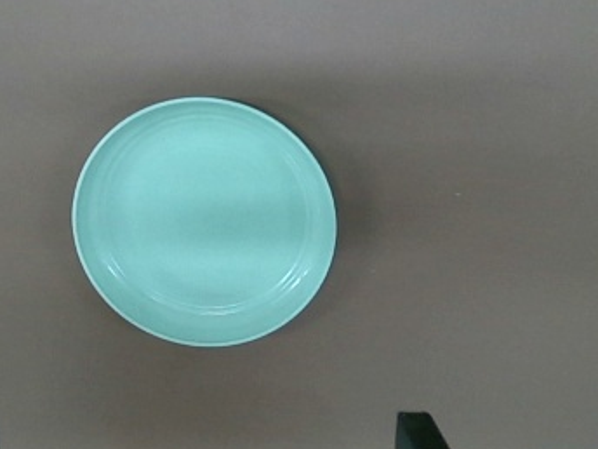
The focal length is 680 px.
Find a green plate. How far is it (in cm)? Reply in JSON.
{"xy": [204, 204], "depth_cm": 51.6}
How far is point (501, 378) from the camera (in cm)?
54.9
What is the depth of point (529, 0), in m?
0.467
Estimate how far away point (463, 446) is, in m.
0.568
